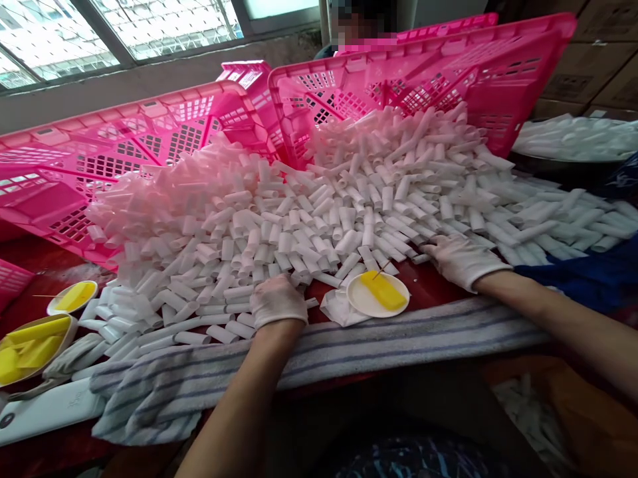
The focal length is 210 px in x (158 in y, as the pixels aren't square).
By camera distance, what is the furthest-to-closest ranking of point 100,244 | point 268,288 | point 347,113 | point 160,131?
point 347,113 > point 160,131 > point 100,244 > point 268,288

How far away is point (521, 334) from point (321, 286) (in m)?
0.30

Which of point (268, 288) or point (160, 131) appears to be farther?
point (160, 131)

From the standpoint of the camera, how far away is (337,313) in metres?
0.35

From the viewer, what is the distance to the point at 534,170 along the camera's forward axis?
529 mm

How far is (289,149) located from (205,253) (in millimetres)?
360

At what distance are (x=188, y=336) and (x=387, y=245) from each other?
16.39 inches

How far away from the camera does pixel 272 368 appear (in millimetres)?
250

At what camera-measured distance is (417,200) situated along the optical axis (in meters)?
0.44

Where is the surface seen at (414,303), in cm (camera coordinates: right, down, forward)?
(15.7, 14.2, 34.5)

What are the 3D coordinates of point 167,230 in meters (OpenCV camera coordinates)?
(-0.333, -0.025, 0.455)

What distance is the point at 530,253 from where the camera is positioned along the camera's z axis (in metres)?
0.38

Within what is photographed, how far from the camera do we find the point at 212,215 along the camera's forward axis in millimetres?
441

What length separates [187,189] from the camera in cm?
46.2

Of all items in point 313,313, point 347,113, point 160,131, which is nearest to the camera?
point 313,313

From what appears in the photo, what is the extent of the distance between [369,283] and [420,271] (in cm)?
11.5

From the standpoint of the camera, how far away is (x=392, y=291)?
1.121 ft

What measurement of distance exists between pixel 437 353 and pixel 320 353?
0.16m

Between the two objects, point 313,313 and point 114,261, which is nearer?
point 313,313

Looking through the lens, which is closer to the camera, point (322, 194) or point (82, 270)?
point (322, 194)

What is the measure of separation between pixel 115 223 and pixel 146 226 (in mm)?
59

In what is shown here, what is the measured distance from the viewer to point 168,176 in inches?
18.35

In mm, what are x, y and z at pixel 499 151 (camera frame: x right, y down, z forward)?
(389, -250, 458)
